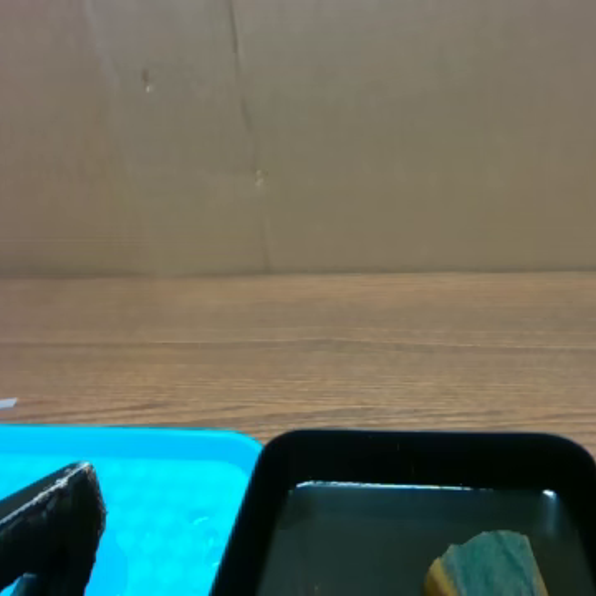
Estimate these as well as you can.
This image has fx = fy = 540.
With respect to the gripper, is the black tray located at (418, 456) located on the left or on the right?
The lateral correction needed for the black tray located at (418, 456) is to the right.
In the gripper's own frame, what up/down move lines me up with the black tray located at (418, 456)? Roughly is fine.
For the arm to point straight at the black tray located at (418, 456), its up/down shift in the gripper's frame is 15 cm down.
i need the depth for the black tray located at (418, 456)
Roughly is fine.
The range from the camera to the black tray located at (418, 456) is 32 cm.
